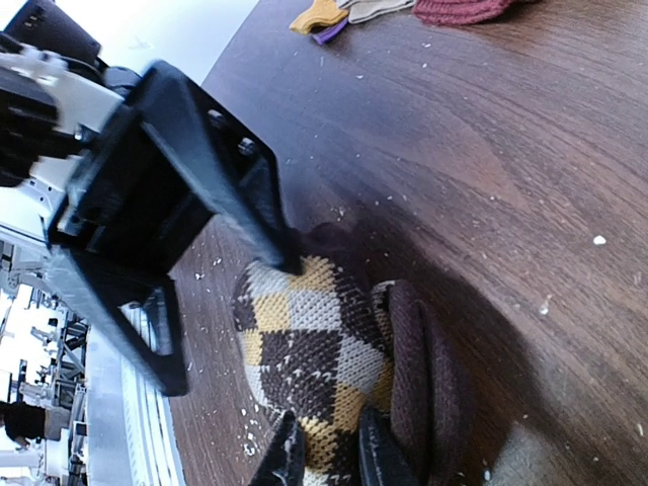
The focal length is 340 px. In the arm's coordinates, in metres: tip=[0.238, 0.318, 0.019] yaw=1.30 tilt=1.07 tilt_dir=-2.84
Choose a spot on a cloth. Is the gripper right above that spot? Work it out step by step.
Cloth: at (334, 344)
Where the gripper would land: (387, 417)
Error right in the picture ~ 0.011 m, ignoring height (the point only appears left of the landing spot because of the viewpoint)
Error up in the picture ~ 0.023 m
Picture right, in the arm's axes = (cos(yaw), sin(yaw)) = (cos(1.30), sin(1.30)) = (0.267, 0.964)
Picture up, in the arm's axes = (-sin(yaw), cos(yaw)) = (-0.964, 0.267)
Move = error right * picture right + error up * picture up = 0.011 * (0.267, 0.964) + 0.023 * (-0.964, 0.267) = (-0.019, 0.017) m
New position = tip + move = (0.238, 0.318) + (-0.019, 0.017) = (0.219, 0.335) m
Distance to move = sqrt((-0.019)**2 + 0.017**2) = 0.025 m
Lined up (within 0.02 m)? 0.025 >= 0.02, so no
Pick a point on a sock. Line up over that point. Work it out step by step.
Sock: at (322, 14)
Where the gripper would land: (387, 417)
Error right in the picture ~ -0.022 m
Error up in the picture ~ 0.265 m
Picture right, in the arm's axes = (cos(yaw), sin(yaw)) = (cos(1.30), sin(1.30)) = (0.267, 0.964)
Picture up, in the arm's axes = (-sin(yaw), cos(yaw)) = (-0.964, 0.267)
Move = error right * picture right + error up * picture up = -0.022 * (0.267, 0.964) + 0.265 * (-0.964, 0.267) = (-0.261, 0.050) m
New position = tip + move = (0.238, 0.318) + (-0.261, 0.050) = (-0.023, 0.368) m
Distance to move = sqrt((-0.261)**2 + 0.050**2) = 0.266 m
Lined up to begin with (within 0.02 m)? 0.266 >= 0.02, so no
